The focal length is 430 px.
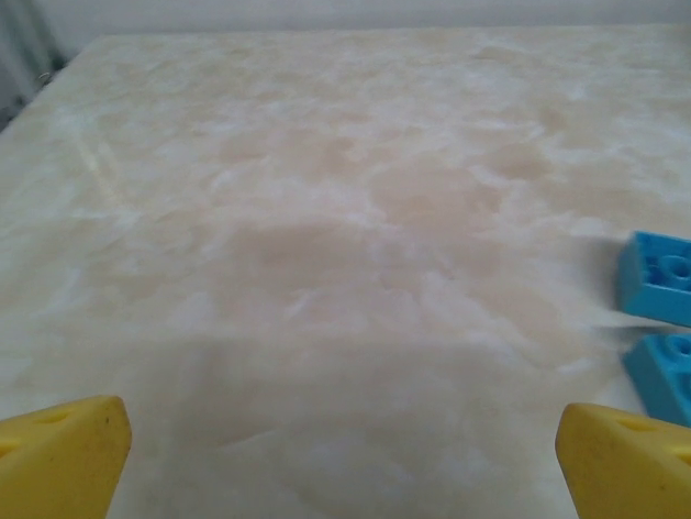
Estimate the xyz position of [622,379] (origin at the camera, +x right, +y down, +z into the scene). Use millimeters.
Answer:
(110, 48, 170)

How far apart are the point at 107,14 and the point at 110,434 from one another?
0.45 m

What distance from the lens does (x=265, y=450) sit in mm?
157

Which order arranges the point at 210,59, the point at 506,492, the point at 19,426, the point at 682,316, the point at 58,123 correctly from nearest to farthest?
1. the point at 19,426
2. the point at 506,492
3. the point at 682,316
4. the point at 58,123
5. the point at 210,59

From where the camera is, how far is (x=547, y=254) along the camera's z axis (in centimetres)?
21.4

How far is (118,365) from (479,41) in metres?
0.37

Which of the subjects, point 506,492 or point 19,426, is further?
point 506,492

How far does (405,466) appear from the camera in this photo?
5.96 inches

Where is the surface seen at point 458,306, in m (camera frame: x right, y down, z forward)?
(0.051, 0.021, 0.196)

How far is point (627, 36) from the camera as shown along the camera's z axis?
370 mm

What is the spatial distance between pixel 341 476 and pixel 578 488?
0.279 ft

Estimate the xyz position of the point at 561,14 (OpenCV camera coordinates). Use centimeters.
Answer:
(19.7, -22.2, 39.3)

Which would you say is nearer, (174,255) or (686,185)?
(174,255)

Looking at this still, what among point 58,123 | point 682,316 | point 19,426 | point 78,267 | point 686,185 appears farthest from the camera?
point 58,123

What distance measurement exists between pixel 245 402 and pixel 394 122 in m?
0.21

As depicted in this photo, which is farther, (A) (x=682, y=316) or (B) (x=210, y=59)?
(B) (x=210, y=59)

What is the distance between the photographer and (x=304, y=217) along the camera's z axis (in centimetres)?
23.8

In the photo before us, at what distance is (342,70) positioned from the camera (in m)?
0.35

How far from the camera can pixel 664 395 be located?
0.15m

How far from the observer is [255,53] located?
37.3cm

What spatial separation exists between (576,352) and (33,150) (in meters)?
0.35

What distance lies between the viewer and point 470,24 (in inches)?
15.85

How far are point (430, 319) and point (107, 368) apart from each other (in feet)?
0.46
